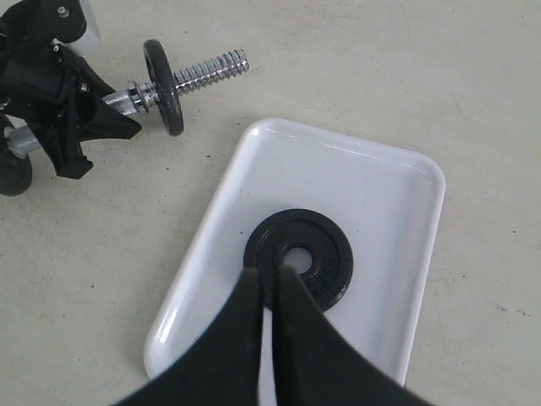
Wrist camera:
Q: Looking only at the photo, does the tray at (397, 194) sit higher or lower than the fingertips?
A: In the photo, the tray at (397, 194) appears higher than the fingertips.
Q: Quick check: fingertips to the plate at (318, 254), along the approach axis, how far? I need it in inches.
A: About 8.4 in along the axis.
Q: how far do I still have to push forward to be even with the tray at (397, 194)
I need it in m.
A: About 0.258 m, forward only.
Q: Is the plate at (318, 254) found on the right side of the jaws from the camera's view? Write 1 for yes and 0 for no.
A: 1
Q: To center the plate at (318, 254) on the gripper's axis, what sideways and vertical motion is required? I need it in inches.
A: Move 1.8 in right and 4.2 in down.
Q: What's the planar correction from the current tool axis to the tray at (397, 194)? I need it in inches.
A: The gripper should go 4.8 in right and 2.8 in down.
